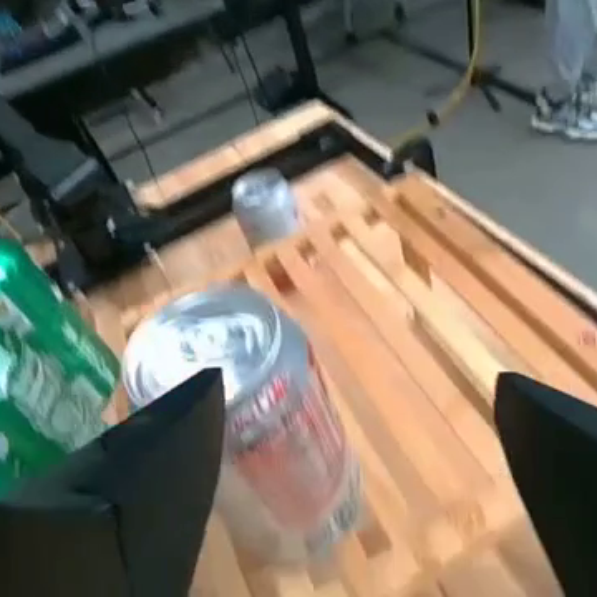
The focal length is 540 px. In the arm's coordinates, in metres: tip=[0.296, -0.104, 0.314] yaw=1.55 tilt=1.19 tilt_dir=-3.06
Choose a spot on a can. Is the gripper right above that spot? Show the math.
Can: at (251, 413)
Spot straight below the gripper: below the image
Gap right in the image: about -0.044 m
Gap up in the image: about 0.029 m
Image right, in the arm's axes = (cos(yaw), sin(yaw)) = (cos(1.55), sin(1.55)) = (0.021, 1.000)
Image up, in the arm's axes = (-sin(yaw), cos(yaw)) = (-1.000, 0.021)
Move = gap right * image right + gap up * image up = -0.044 * (0.021, 1.000) + 0.029 * (-1.000, 0.021) = (-0.030, -0.043) m
New position = tip + move = (0.296, -0.104) + (-0.030, -0.043) = (0.266, -0.147) m
Length of the move = sqrt((-0.030)^2 + (-0.043)^2) = 0.052 m
Lined up (within 0.02 m)? 0.052 >= 0.02, so no
